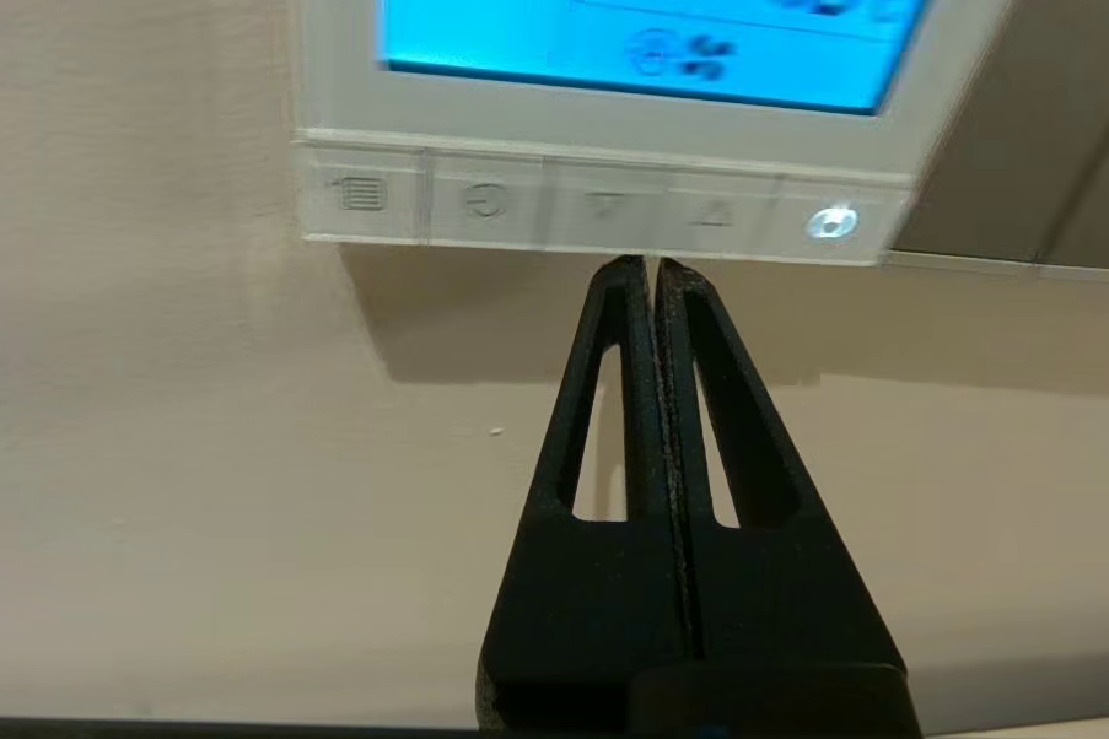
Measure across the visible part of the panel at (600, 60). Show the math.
True span ≈ 8.9 cm
Edges: (301, 60), (980, 60)
Apparent span = 980 − 301 = 679 px
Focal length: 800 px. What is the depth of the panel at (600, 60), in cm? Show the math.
Depth = focal length × true span ÷ apparent span = 800 × 8.9 ÷ 679 = 10.5 cm
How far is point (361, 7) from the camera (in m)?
0.091
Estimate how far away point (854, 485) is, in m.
0.196
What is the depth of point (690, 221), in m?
0.116
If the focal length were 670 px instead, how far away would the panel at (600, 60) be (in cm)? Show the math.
Depth = focal length × true span ÷ apparent span = 670 × 8.9 ÷ 679 = 8.8 cm
